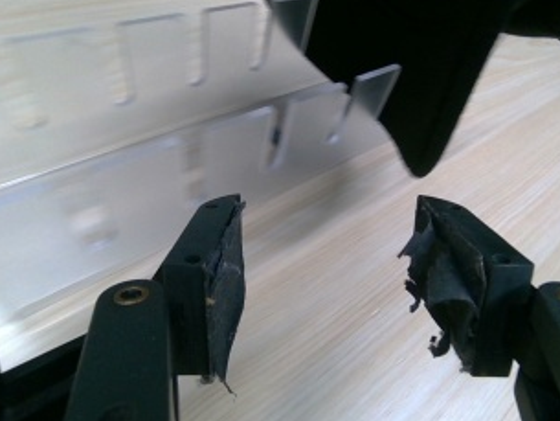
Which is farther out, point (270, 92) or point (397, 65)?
Point (270, 92)
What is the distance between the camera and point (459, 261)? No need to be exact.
84 mm
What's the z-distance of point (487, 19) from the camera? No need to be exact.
140 mm
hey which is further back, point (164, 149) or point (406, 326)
Point (406, 326)
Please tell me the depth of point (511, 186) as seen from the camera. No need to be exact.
260 mm
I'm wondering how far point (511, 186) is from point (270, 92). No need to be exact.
172 mm
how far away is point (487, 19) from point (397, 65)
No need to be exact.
50 mm
